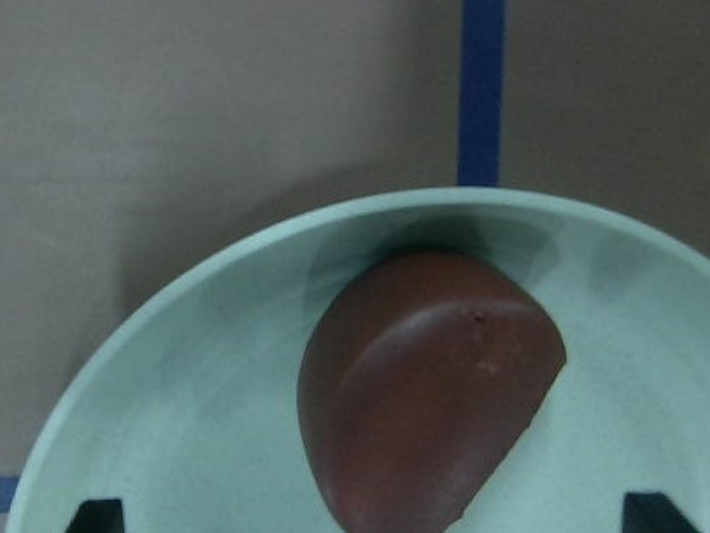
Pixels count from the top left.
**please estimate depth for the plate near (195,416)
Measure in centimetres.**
The plate near (195,416) sits about 19.5 centimetres away.

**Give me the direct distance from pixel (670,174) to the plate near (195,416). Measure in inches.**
approx 5.0 inches

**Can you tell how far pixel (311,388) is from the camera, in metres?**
0.171 metres or so.

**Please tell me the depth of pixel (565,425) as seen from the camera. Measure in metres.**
It's roughly 0.209 metres from the lens.

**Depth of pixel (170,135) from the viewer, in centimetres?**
It's 18.1 centimetres away.

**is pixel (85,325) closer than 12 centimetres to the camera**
Nope

